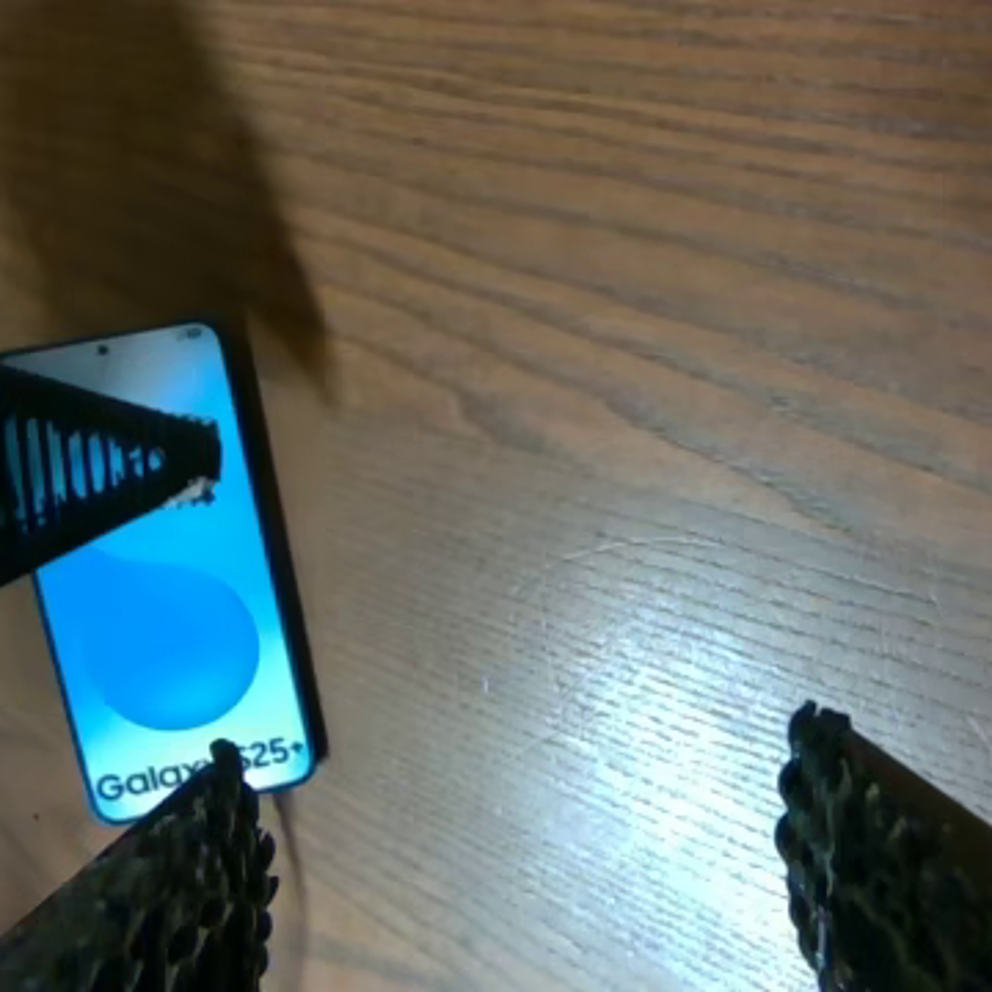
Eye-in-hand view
Which way, and how far, should the hand shift sideways to be centered on the phone?
Answer: left by 10.4 cm
With 10 cm more along my pointing direction, would I still be short of the phone?
Answer: yes
